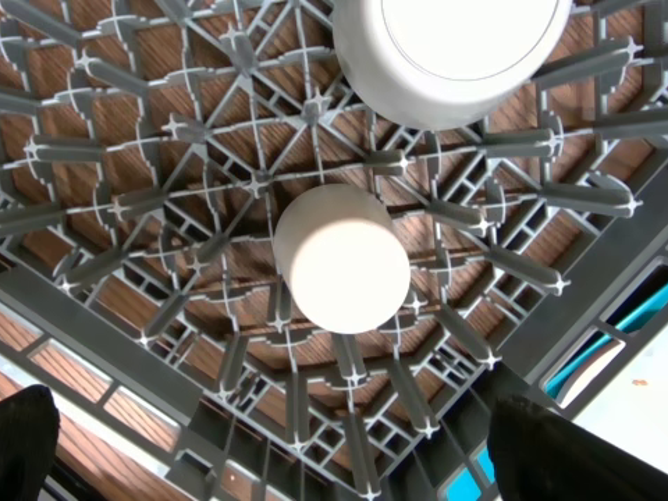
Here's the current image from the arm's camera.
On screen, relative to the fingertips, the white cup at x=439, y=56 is higher.
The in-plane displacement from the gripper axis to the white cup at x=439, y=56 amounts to 78 mm right and 62 mm up.
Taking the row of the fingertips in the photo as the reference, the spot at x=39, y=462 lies below it.
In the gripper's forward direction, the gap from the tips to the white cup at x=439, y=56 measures 163 mm.
